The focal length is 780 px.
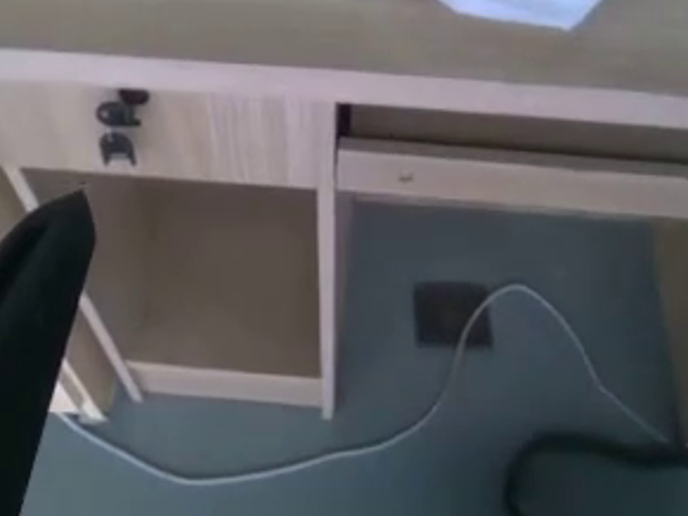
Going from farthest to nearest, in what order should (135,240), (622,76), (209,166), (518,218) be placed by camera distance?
(518,218), (135,240), (209,166), (622,76)

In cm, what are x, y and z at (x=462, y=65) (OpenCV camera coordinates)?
(7.2, -11.9, 49.0)

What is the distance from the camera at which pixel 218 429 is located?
1.066 metres

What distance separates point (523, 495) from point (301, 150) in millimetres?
649

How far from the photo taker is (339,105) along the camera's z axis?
55.1 centimetres

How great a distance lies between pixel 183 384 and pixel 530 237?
0.582 m

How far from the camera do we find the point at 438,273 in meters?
1.209

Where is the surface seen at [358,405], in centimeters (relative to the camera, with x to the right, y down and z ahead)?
(1.6, 20.4, 108.8)

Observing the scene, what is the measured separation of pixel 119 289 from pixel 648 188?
62.1cm

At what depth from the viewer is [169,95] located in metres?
0.524

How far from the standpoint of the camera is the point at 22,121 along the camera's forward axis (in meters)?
0.560

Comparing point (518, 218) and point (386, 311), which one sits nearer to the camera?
point (386, 311)

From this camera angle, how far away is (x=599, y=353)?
1.143 m

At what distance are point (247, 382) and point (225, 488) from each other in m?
0.141

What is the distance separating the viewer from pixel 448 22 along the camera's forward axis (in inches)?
20.13

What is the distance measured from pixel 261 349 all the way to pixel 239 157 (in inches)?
18.68

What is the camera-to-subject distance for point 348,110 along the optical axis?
0.575m

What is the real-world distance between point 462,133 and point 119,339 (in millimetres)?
549

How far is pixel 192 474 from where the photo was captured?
1.031 meters

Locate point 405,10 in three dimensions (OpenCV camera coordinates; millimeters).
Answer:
(39, -161, 516)

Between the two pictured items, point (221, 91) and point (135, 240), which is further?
point (135, 240)

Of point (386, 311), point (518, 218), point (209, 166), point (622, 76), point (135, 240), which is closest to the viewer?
point (622, 76)

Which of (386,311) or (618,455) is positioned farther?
(386,311)
